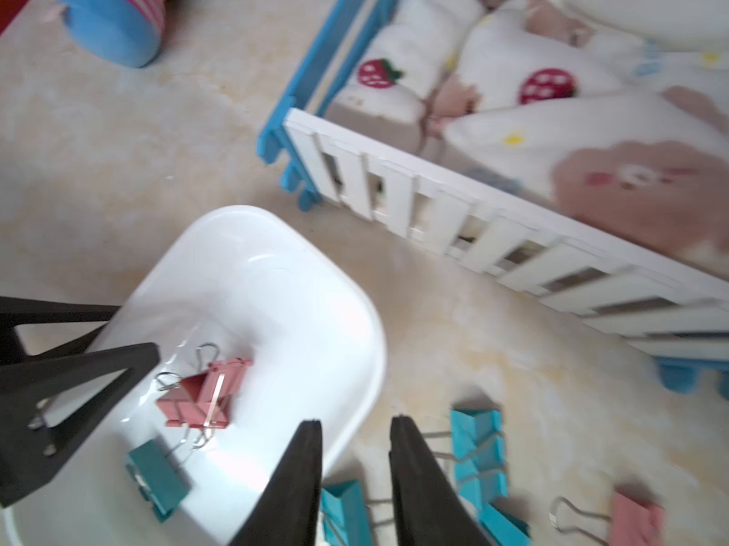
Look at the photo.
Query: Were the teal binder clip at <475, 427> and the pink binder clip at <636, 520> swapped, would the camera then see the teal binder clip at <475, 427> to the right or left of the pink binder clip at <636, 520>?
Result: right
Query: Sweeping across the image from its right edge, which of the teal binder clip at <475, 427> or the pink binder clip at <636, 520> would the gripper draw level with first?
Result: the pink binder clip
